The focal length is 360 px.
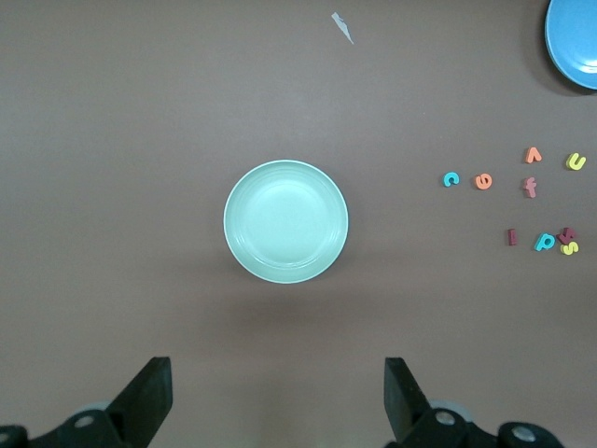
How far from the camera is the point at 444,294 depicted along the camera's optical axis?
24.40 inches

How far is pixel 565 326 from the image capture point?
0.632 m

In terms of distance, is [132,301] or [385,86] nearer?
[385,86]

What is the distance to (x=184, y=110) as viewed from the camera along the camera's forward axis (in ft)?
1.864

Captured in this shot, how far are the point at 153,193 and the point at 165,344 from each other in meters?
0.262

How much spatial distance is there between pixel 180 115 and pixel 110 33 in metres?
0.159

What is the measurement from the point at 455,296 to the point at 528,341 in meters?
0.160

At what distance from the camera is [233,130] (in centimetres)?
57.4

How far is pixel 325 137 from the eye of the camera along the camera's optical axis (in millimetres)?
578

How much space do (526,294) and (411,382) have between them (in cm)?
61.2

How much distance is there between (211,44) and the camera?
554 mm

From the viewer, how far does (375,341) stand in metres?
0.630

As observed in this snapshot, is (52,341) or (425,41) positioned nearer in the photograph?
(425,41)

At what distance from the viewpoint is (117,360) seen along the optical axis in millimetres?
628

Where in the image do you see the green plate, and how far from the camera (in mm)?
(284,221), 591 mm

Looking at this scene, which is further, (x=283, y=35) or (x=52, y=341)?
(x=52, y=341)

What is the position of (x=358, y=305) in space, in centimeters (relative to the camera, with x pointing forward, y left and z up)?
(62.0, -9.8, -13.3)

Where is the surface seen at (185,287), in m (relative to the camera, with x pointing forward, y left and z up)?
(0.611, 0.197, -0.100)
